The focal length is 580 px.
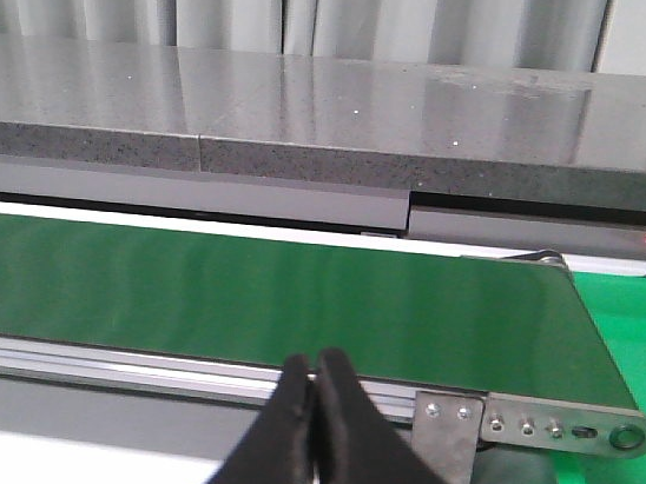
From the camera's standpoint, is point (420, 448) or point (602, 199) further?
point (602, 199)

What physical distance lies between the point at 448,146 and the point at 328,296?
0.968 feet

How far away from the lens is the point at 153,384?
1.056 ft

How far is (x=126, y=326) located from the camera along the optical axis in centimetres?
33.4

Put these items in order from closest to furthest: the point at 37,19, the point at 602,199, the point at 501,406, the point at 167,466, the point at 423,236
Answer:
the point at 501,406
the point at 167,466
the point at 602,199
the point at 423,236
the point at 37,19

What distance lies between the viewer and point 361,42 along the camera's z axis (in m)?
1.211

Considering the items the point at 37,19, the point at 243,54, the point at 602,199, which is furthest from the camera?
the point at 37,19

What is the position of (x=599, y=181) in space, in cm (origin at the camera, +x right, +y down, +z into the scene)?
(26.1, -5.7, 55.8)

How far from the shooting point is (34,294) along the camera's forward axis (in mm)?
360

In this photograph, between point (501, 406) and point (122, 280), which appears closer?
point (501, 406)

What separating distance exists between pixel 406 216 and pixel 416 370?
323 millimetres

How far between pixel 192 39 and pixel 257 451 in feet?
4.179

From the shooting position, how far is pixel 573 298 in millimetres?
388

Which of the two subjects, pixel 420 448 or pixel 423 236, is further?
pixel 423 236

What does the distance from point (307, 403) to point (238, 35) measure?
1226mm

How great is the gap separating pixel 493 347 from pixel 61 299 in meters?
0.259

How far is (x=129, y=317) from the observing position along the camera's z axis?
343mm

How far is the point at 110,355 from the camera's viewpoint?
1.040ft

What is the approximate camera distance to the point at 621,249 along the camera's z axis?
60.2 centimetres

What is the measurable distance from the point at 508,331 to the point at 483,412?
67 millimetres

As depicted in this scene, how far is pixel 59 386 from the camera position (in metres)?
0.391

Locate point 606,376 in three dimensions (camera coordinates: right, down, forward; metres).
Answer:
(0.150, 0.071, 0.315)

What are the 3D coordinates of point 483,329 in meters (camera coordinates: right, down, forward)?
(0.096, 0.052, 0.350)
